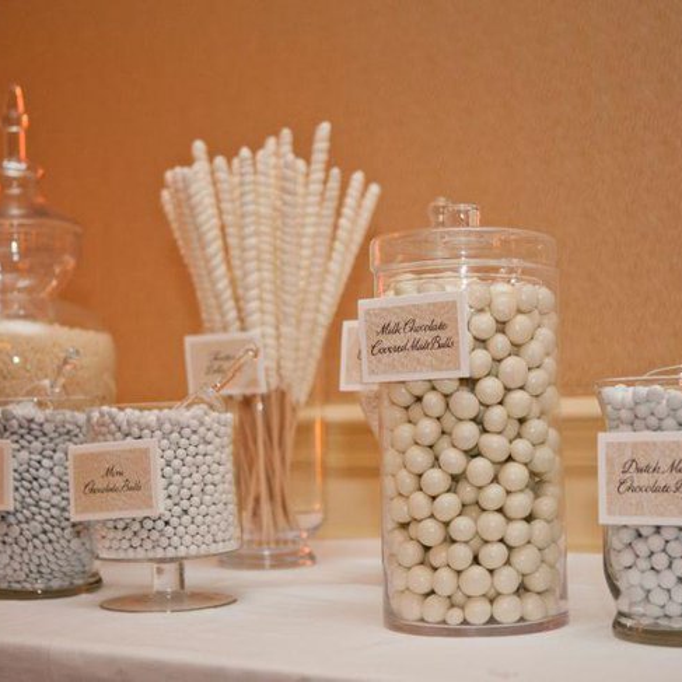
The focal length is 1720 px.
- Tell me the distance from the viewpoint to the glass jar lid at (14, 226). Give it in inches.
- ~58.4in
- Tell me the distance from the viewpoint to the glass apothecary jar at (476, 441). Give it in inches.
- ~43.7in
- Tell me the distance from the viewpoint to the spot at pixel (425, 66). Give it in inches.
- ~59.5in
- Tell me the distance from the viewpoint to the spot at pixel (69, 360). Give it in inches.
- ~54.6in
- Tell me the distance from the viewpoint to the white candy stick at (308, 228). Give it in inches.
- ~56.9in
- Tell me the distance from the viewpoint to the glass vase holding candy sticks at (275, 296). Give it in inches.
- ~56.7in
